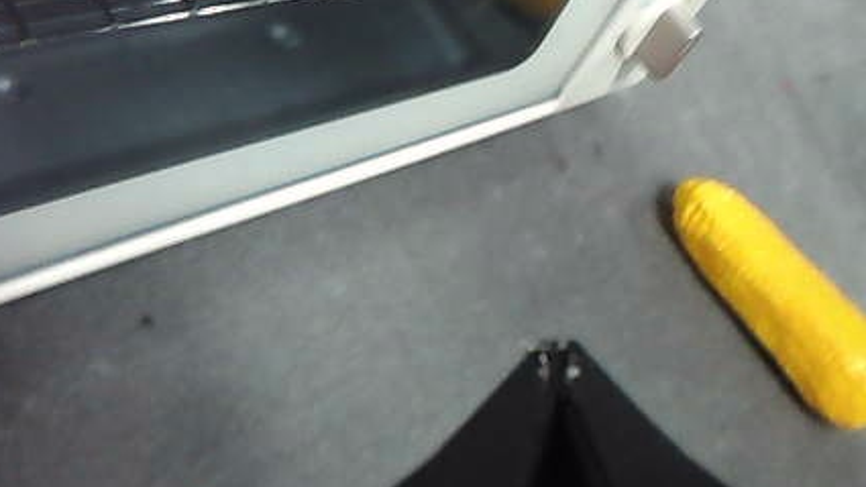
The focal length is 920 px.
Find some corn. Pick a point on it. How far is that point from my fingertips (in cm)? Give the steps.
Where the fingertips would meet: pixel (565, 409), depth ≈ 12.3 cm
Corn: pixel (789, 298), depth ≈ 40.1 cm
Ahead = object depth - fingertip depth = 40.1 - 12.3 = 27.8 cm
Right of the fingertips ≈ 9.9 cm
Down from the fingertips ≈ 1.9 cm
Distance = √(ahead² + right² + down²) = √(27.8² + 9.9² + 1.9²) = 29.6 cm
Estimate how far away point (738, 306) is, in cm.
41.2
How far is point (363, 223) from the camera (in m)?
0.369
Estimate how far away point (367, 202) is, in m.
0.376
